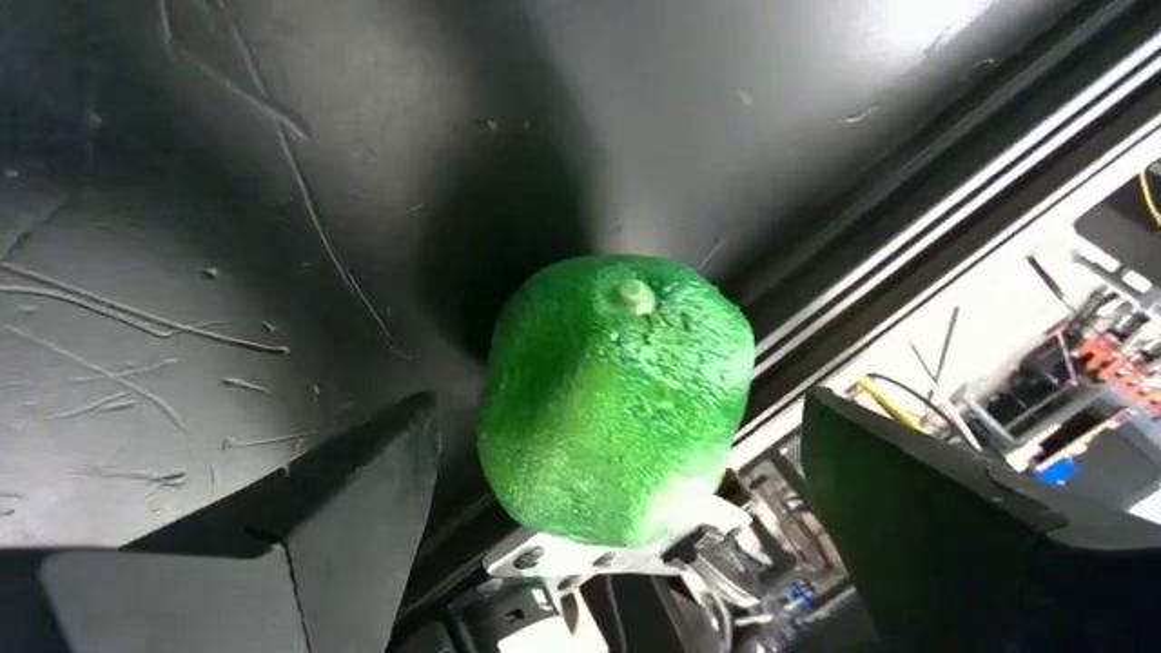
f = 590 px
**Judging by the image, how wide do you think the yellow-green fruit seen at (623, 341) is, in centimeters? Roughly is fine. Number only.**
5

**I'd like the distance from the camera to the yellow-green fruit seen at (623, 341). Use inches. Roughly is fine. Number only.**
4

